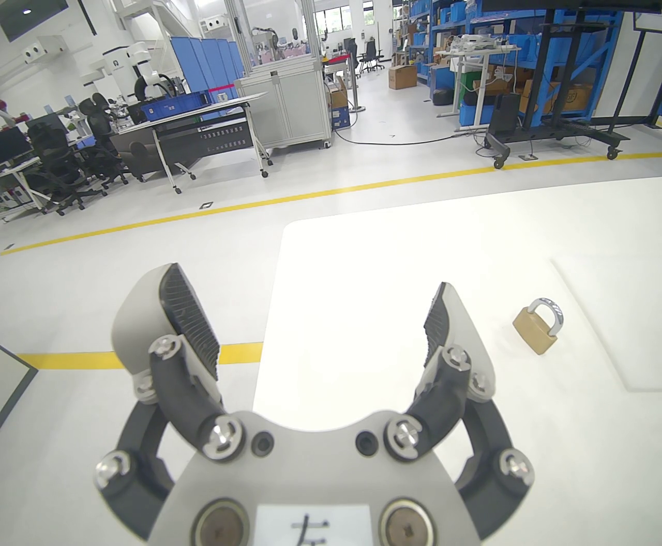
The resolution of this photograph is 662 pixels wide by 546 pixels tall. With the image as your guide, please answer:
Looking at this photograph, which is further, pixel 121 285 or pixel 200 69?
pixel 200 69

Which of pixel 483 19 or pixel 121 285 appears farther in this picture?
pixel 483 19

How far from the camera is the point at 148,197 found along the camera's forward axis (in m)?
2.848

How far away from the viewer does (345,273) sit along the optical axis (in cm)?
40.2

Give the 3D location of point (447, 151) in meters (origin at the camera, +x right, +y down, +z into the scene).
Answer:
(1.234, -1.198, 2.379)

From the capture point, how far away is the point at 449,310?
4.01 inches

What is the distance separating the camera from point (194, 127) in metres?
2.525

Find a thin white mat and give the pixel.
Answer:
(595,320)

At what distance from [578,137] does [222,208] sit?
3.462 m

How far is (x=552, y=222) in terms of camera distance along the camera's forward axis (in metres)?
0.400

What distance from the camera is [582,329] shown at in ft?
0.895

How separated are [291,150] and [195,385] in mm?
3531

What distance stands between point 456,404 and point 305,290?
0.328 m

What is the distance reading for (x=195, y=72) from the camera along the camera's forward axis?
3893mm

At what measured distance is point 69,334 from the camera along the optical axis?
1429mm

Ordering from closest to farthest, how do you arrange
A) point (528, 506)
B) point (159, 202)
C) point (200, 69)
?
point (528, 506) < point (159, 202) < point (200, 69)

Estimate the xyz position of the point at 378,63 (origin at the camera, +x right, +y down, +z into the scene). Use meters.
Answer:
(1.450, -5.323, 6.023)

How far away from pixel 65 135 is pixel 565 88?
5331mm
